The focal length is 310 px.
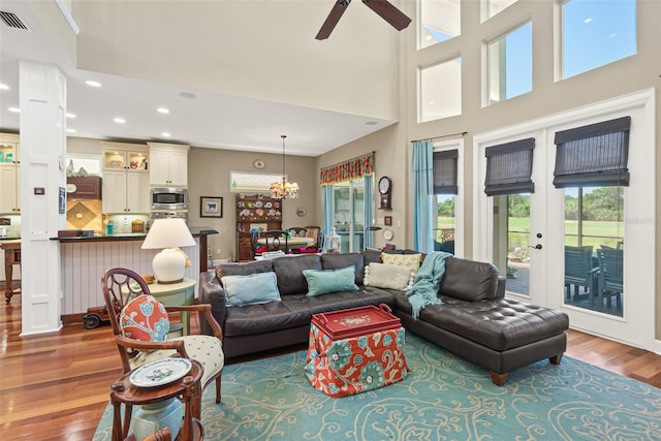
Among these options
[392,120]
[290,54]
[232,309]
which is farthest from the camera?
[392,120]

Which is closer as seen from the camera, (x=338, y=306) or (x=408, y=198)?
(x=338, y=306)

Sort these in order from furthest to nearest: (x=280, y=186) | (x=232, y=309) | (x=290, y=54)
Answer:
(x=280, y=186)
(x=290, y=54)
(x=232, y=309)

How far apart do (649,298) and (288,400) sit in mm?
3455

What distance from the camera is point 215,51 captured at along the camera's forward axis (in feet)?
13.4

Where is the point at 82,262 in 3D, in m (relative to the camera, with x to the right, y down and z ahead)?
(-2.95, 0.50, 3.64)

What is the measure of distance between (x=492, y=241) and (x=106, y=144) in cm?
758

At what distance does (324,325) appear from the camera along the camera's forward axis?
2.36 m

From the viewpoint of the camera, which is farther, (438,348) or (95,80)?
(95,80)

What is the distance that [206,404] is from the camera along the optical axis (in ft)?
6.89

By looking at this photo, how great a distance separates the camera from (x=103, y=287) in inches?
76.0

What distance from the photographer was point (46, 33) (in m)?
2.78

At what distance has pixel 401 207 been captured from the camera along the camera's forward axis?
5.51 metres

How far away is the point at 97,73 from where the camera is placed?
141 inches

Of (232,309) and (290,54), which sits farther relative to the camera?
(290,54)

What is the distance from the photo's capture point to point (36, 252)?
130 inches

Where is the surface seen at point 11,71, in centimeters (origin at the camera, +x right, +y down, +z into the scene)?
(-365, -170, 350)

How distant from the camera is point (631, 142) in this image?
9.91 feet

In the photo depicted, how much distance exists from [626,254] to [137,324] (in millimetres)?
4337

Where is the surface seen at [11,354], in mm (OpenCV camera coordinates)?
(-2924, 1232, 2811)

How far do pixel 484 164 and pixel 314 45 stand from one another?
3099 mm

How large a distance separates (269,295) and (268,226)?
518 centimetres

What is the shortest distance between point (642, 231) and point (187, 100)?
5.63m
